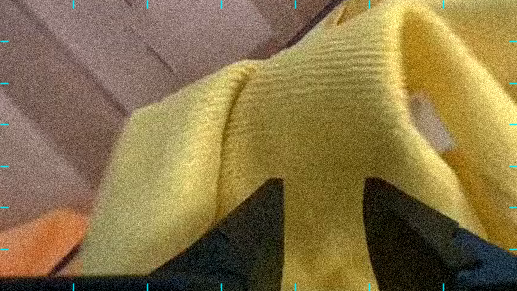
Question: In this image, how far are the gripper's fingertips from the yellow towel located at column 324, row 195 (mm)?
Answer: 4 mm.

